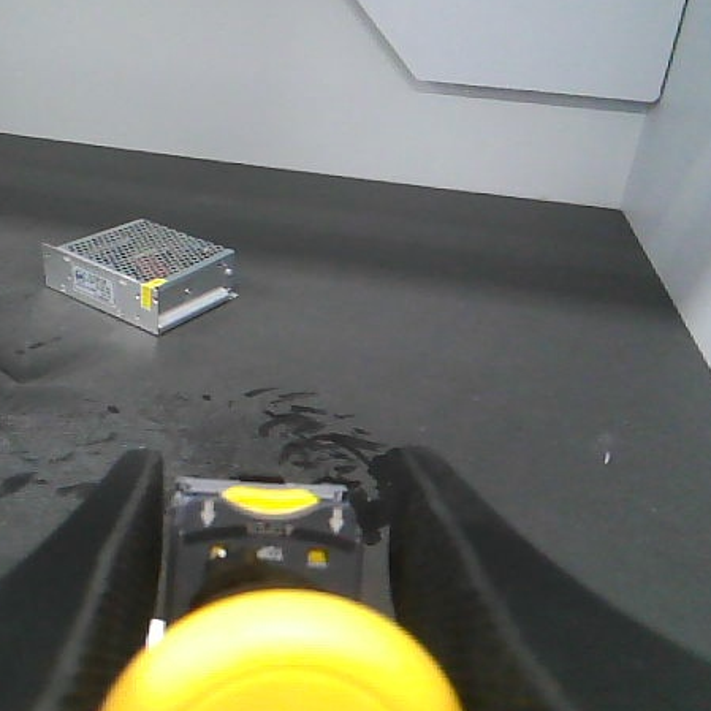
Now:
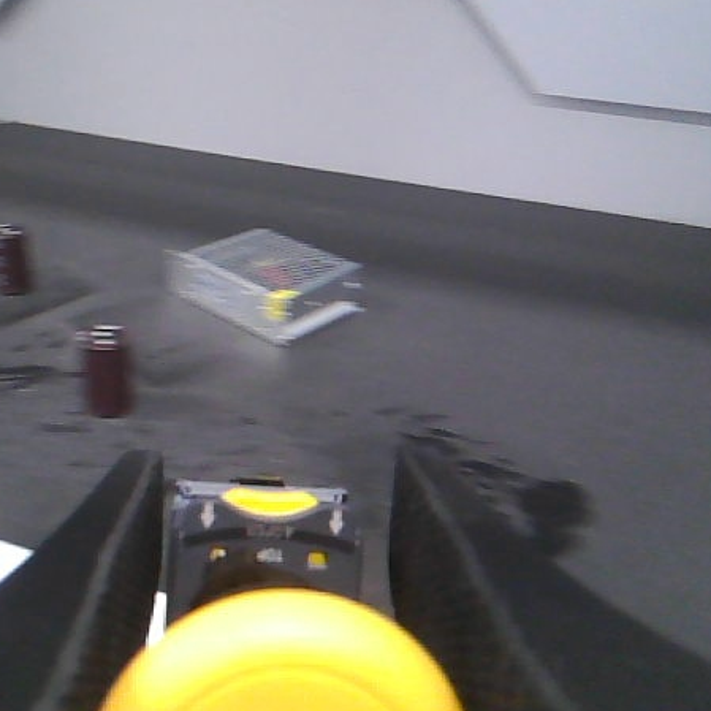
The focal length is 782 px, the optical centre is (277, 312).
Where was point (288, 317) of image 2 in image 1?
[163, 306]
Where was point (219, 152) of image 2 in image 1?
[108, 145]
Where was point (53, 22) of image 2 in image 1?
out of view
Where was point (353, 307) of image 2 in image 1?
[228, 294]
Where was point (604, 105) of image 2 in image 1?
[476, 89]
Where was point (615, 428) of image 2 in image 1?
[472, 396]
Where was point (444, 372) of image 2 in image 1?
[314, 352]
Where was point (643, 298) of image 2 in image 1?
[512, 273]
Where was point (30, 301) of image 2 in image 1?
out of view
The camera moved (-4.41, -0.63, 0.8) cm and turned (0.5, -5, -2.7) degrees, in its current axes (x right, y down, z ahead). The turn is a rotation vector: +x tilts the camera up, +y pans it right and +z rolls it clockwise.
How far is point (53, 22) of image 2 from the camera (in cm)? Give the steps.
In image 1: out of view, so can't triangulate
Depth by eye ≈ 105.4 cm
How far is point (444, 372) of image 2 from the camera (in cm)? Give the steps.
In image 1: (314, 352)
Lens distortion: small
Without the rotation = (314, 352) rotated by (-0.5, 5, 2.7) degrees = (381, 363)
Shift in x = 381 - 444 = -63 px
Pixels from centre = 381 - 277 = 104 px
Depth = (focal length * move right - pixels from centre * move ahead) / shift = (782 * (-4.41) - 104 * 0.8) / (-63) = (-3448.62 - 83.2) / (-63) = -3531.82 / (-63) = 56.1 cm
